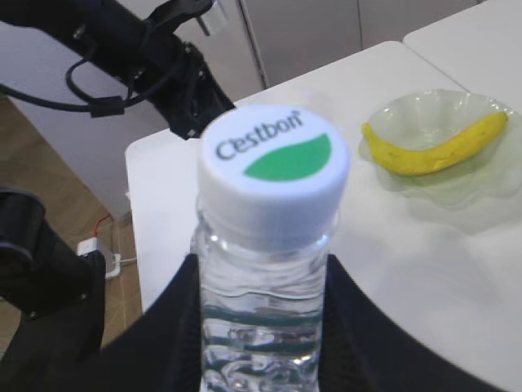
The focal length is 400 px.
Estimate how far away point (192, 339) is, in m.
0.079
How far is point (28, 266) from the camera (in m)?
0.472
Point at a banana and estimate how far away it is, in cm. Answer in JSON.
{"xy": [406, 162], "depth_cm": 56.4}
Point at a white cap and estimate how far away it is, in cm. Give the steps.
Position in the image: (274, 161)
Edges: (273, 105), (273, 251)
Span in the image = 251 - 105 = 146 px
Actual span ≈ 3.9 cm
Distance = focal length · actual span / span in the image = 400 · 3.9 / 146 = 10.7 cm
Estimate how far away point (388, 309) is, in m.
0.468
